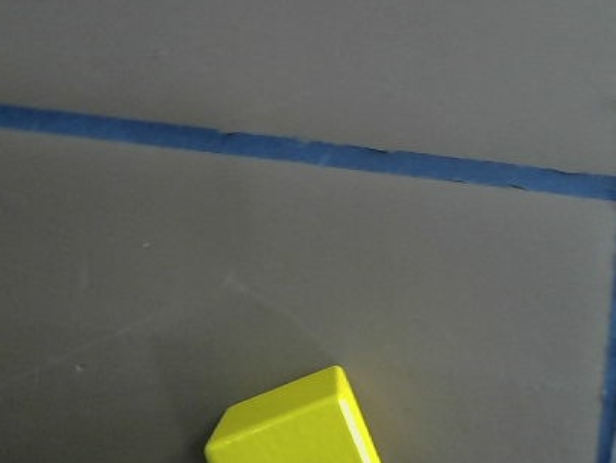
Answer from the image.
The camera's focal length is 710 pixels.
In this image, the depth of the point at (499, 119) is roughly 28.1 cm.
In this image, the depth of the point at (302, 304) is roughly 28.3 cm.
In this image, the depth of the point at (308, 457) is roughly 23.4 cm.
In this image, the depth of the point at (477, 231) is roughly 28.1 cm.
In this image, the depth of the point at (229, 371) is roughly 28.4 cm.
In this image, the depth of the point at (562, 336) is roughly 28.1 cm.
